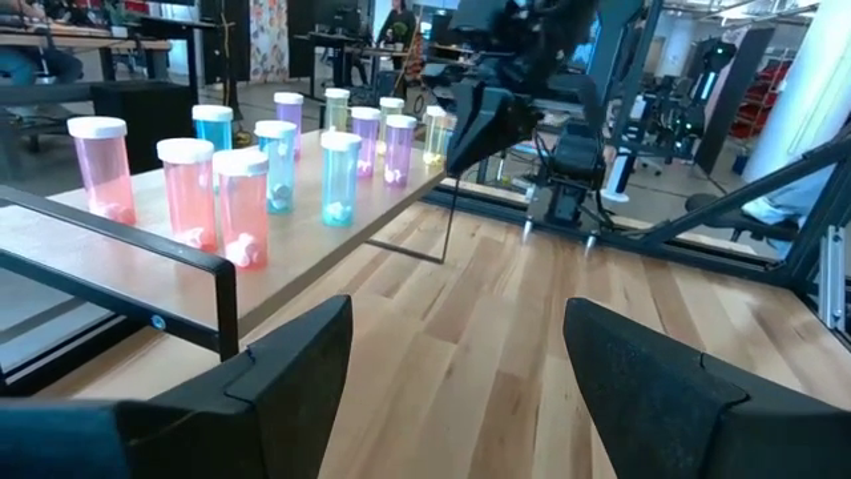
Teleop check: in the wrist view, should I jog up or down to line up with the white cap @ <87, 127>, and how far, in meters? That's 0.04 m up, gripper frame.
how far forward must the claw go to be level with the white cap @ <87, 127>
Give it in meters. About 0.14 m, forward only.
Sideways adjustment for the white cap @ <87, 127>, in meters? For the white cap @ <87, 127>: 0.20 m to the left.
